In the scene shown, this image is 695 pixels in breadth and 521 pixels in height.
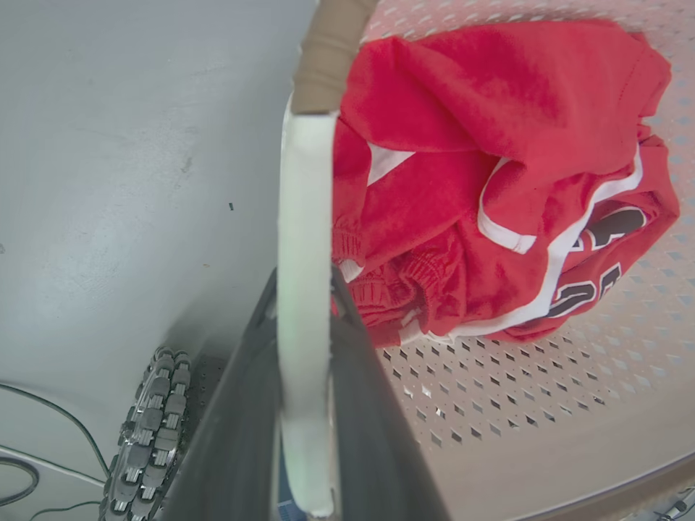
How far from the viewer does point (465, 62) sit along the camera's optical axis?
0.585ft

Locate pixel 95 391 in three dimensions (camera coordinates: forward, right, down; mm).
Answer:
(268, -203, 106)

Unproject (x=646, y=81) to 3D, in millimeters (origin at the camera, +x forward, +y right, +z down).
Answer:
(199, 165, -99)

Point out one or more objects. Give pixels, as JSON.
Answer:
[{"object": "treaded wheel", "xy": [150, 435]}]

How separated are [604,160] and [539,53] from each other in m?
0.071

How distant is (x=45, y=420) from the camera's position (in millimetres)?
264

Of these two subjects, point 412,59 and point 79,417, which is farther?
point 79,417

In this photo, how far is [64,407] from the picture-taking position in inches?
10.38

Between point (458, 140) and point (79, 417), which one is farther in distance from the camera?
point (79, 417)

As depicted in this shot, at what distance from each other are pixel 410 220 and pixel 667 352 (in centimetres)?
19.9

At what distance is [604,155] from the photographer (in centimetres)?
19.6

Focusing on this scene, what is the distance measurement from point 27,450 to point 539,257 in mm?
423

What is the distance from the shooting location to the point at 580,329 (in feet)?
0.904

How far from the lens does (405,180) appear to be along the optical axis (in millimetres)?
206

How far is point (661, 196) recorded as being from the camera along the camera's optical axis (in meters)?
0.231

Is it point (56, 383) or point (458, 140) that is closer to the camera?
point (458, 140)

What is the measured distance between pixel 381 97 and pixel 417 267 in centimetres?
9.8

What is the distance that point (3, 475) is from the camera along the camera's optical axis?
0.923ft
